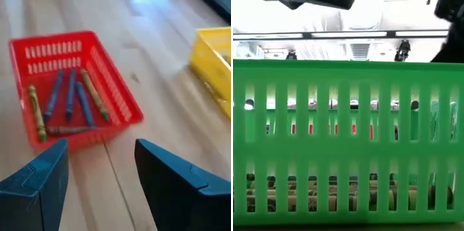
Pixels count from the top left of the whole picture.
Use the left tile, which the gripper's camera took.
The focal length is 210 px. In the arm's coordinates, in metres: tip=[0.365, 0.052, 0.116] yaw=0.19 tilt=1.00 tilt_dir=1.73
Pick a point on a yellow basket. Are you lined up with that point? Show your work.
Yellow basket: pixel (214, 58)
Where the gripper would land, going straight down: (91, 208)
Error right in the picture ≈ 0.170 m
Error up in the picture ≈ 0.187 m
Picture right, in the arm's axes = (cos(yaw), sin(yaw)) = (cos(0.19), sin(0.19)) = (0.982, 0.189)
Picture up, in the arm's axes = (-sin(yaw), cos(yaw)) = (-0.189, 0.982)
Move = error right × picture right + error up × picture up = 0.170 × (0.982, 0.189) + 0.187 × (-0.189, 0.982) = (0.132, 0.216) m
New position = tip + move = (0.365, 0.052) + (0.132, 0.216) = (0.497, 0.268) m
Distance to move = √(0.132² + 0.216²) = 0.253 m
Lined up (within 0.02 m)? 0.253 ≥ 0.02, so no
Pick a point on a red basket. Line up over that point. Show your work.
Red basket: pixel (54, 39)
Where the gripper would land, going straight down: (91, 208)
Error right in the picture ≈ -0.051 m
Error up in the picture ≈ 0.189 m
Picture right, in the arm's axes = (cos(yaw), sin(yaw)) = (cos(0.19), sin(0.19)) = (0.982, 0.189)
Picture up, in the arm's axes = (-sin(yaw), cos(yaw)) = (-0.189, 0.982)
Move = error right × picture right + error up × picture up = -0.051 × (0.982, 0.189) + 0.189 × (-0.189, 0.982) = (-0.086, 0.176) m
New position = tip + move = (0.365, 0.052) + (-0.086, 0.176) = (0.279, 0.228) m
Distance to move = √((-0.086)² + 0.176²) = 0.196 m
Already lined up (within 0.02 m)? 0.196 ≥ 0.02, so no
